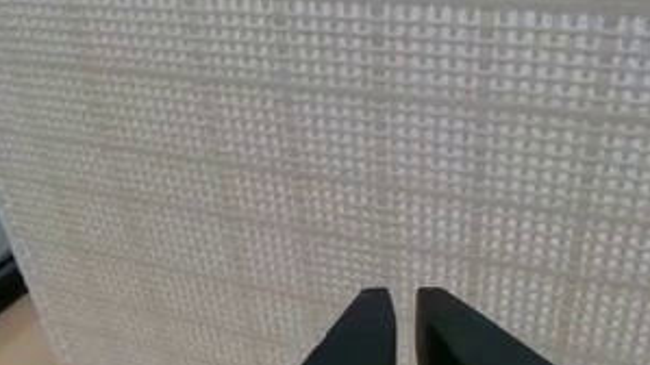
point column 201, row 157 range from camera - 0.216 metres
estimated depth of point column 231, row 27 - 0.188 metres
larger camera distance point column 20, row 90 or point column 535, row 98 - point column 20, row 90
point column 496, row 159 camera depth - 0.177 metres
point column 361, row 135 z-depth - 0.189 metres
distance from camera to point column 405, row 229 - 0.199 metres
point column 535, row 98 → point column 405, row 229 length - 0.054 metres
